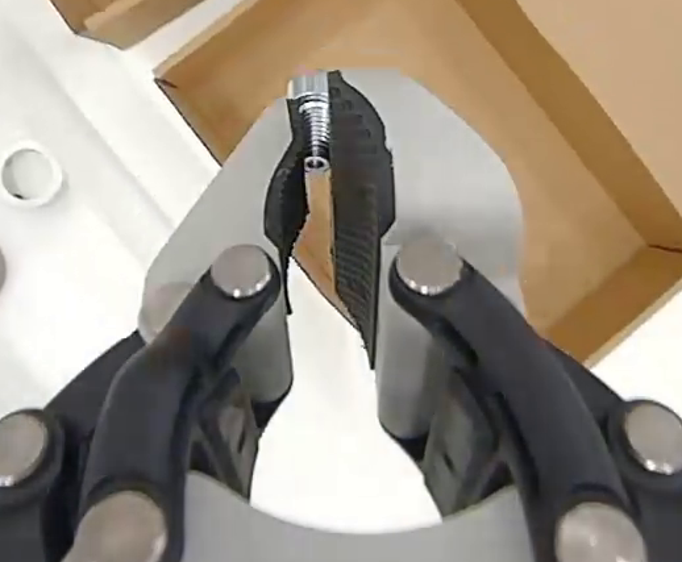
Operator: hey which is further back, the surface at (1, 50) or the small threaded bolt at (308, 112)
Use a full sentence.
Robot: Between the small threaded bolt at (308, 112) and the surface at (1, 50), the one that lies farther from the camera is the surface at (1, 50).
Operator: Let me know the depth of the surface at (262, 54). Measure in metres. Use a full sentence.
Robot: The distance between the lens and the surface at (262, 54) is 0.443 metres.
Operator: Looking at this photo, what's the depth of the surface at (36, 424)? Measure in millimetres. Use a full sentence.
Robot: From the viewpoint of this photo, the surface at (36, 424) is 79 millimetres away.
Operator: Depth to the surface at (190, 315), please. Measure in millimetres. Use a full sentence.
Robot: Measured from the camera, the surface at (190, 315) is 86 millimetres away.
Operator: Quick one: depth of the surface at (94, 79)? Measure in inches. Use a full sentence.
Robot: The camera is separated from the surface at (94, 79) by 17.5 inches.
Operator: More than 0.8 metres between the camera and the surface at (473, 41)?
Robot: no
